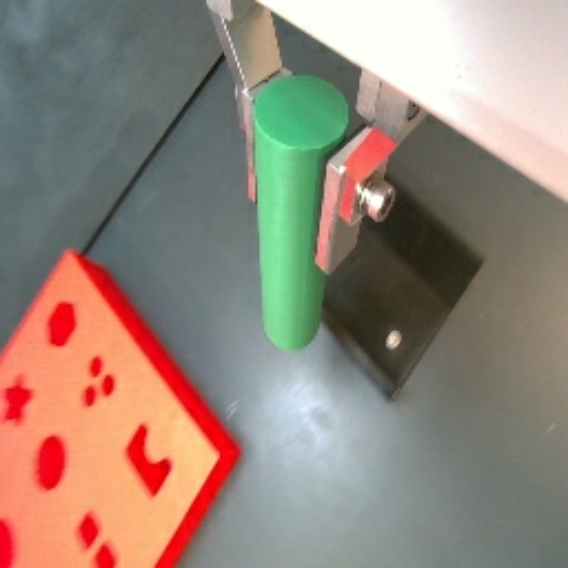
Please report the distance between the lens and pixel column 83, row 538. I need it in centimetres. No need to be exact. Number only. Answer: 29
Is pixel column 302, row 180 nearer the camera than pixel column 498, row 440 is? (Y/N) Answer: Y
Of pixel column 280, row 96 and pixel column 442, row 218, which is a longer way from the camera? Answer: pixel column 442, row 218
Find the difference in distance from the camera, pixel column 43, row 302 versus pixel column 467, row 218. I need it in centimetres. No need to be exact. Number only. Answer: 5
Distance between pixel column 467, row 218 and pixel column 83, row 538 please
I need it in centimetres. No need to be exact. Number only. Answer: 38
how far pixel column 302, row 180 from pixel column 498, row 440
I need it in centimetres. No need to be exact. Number only. Answer: 24
